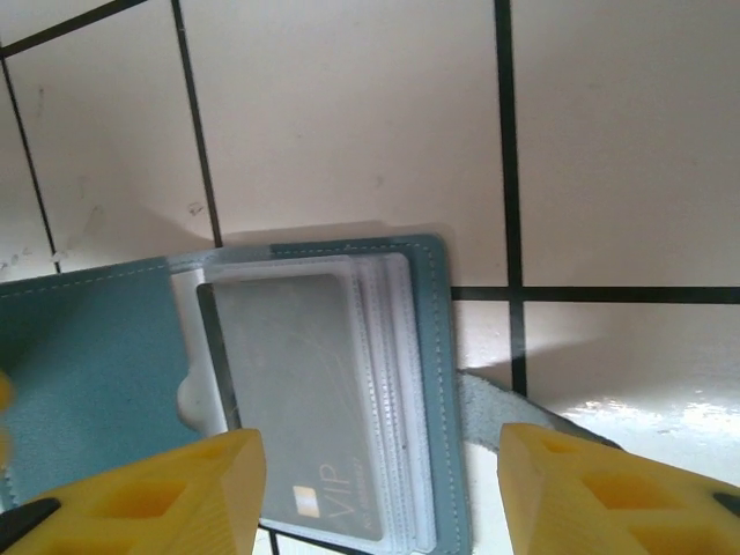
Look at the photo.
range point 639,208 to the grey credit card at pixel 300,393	11 cm.
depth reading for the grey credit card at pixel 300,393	15 cm.
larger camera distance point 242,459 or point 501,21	Point 501,21.
